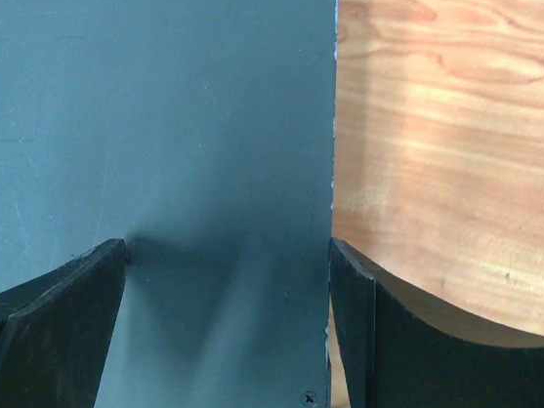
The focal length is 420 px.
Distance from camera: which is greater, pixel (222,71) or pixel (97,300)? pixel (222,71)
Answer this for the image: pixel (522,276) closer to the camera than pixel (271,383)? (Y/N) N
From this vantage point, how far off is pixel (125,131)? 14.8 centimeters
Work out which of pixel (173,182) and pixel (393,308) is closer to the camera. pixel (393,308)
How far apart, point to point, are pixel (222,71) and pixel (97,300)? 8.6 centimeters
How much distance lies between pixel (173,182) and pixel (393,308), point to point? 8.8 centimeters
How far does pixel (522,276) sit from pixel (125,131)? 17.2 centimeters
